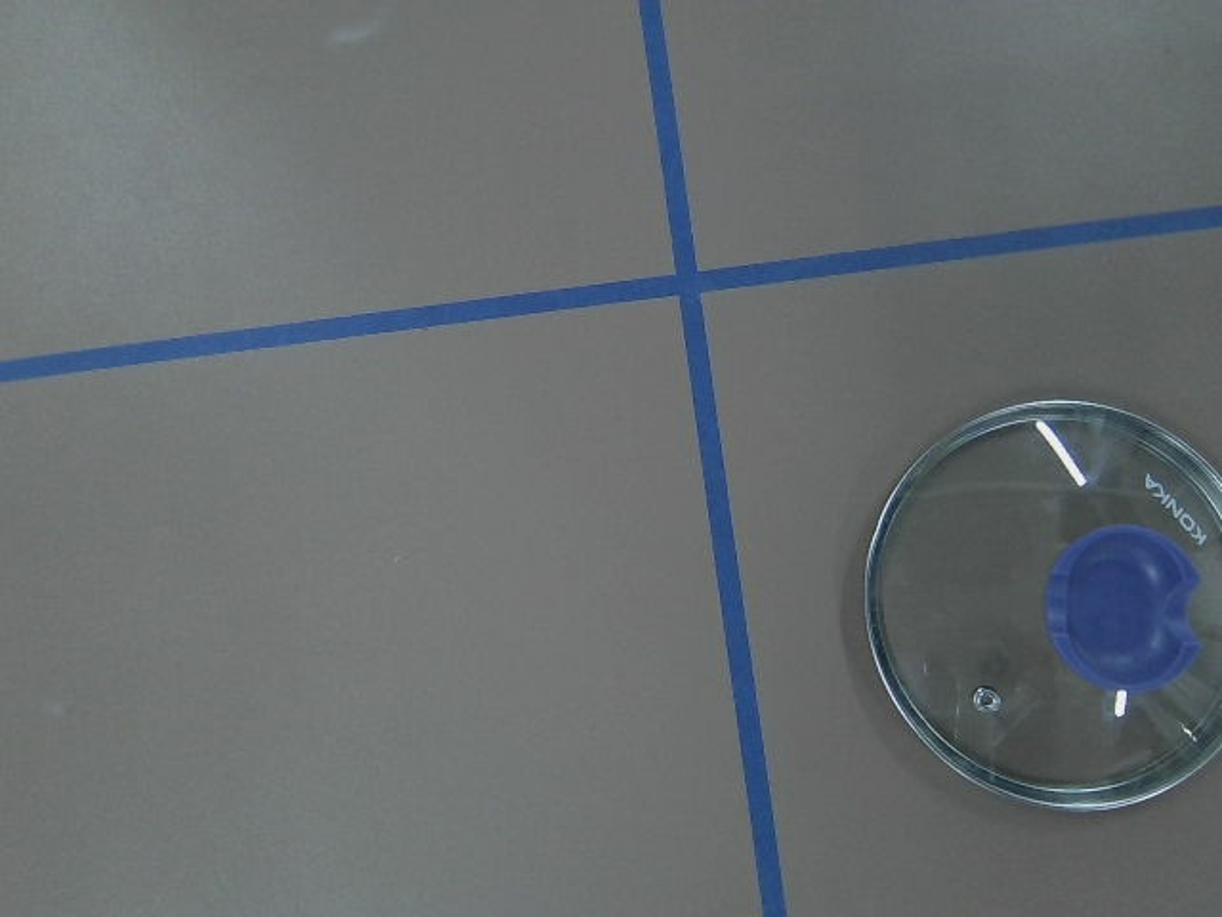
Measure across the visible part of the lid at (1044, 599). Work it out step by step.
Physical size: about 17.7 cm
Endpoints: (1044, 402), (1044, 805)
Size in the image = 805 - 402 = 403 px
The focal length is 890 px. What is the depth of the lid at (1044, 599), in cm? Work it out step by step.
Depth = focal length * physical size / size in the image = 890 * 17.7 / 403 = 39.1 cm
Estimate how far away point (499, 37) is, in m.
0.429
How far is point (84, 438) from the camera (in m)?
0.415
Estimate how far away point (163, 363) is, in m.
0.418
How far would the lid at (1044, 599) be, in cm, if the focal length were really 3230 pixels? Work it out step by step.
Depth = focal length * physical size / size in the image = 3230 * 17.7 / 403 = 141.9 cm
